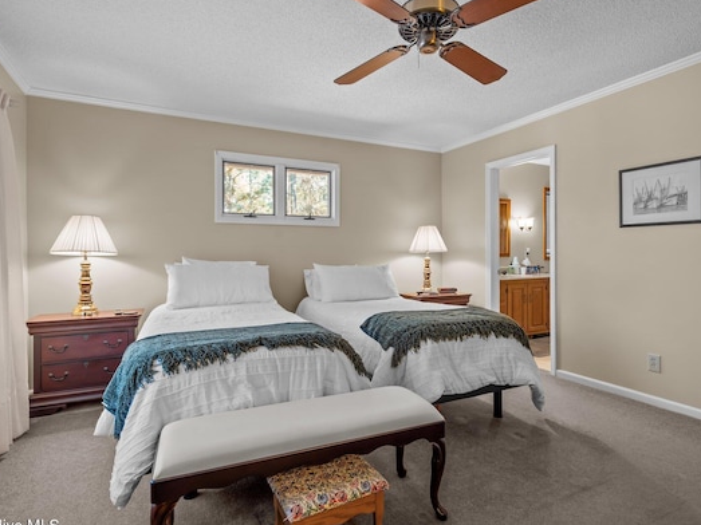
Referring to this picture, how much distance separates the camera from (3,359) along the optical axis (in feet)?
8.25

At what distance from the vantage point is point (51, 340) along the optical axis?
3.13 m

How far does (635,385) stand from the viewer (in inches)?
127

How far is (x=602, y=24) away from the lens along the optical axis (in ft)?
8.09

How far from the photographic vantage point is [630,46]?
2.72 metres

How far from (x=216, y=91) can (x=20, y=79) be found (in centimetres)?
147

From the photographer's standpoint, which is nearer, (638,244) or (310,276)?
(638,244)

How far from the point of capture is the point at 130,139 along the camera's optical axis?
12.7ft

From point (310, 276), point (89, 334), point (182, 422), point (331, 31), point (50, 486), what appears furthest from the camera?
point (310, 276)

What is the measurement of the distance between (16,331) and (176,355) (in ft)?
5.40

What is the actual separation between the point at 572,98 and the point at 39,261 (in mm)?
4894

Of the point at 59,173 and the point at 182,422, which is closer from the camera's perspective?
the point at 182,422

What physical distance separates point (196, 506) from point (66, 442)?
1.29 meters

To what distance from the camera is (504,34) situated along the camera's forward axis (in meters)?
2.60

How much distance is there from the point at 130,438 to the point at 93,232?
217cm

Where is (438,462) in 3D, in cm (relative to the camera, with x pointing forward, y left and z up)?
(181, -40, -90)

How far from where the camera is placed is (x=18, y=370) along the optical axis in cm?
278

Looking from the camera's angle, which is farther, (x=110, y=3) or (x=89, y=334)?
(x=89, y=334)

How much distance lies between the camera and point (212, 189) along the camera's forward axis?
165 inches

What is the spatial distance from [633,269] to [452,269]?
2209mm

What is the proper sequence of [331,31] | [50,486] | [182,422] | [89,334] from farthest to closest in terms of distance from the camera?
1. [89,334]
2. [331,31]
3. [50,486]
4. [182,422]

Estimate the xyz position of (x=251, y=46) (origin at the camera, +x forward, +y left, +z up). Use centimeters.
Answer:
(279, 66, 146)

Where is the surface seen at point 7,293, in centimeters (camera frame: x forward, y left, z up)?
(266, 216, -20)
